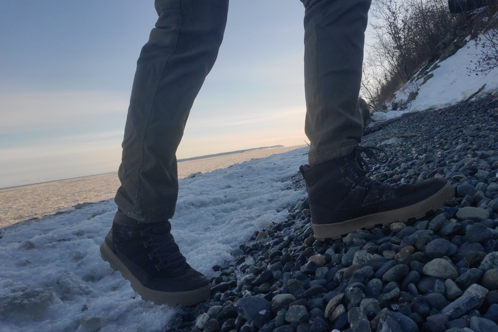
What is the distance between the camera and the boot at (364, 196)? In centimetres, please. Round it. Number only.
77
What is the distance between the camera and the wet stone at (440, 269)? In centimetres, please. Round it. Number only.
56
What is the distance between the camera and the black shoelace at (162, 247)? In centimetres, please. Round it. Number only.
78
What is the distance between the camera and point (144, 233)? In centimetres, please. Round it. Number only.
77
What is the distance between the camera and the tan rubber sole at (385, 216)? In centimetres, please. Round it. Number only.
76
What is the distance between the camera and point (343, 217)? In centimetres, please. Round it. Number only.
78
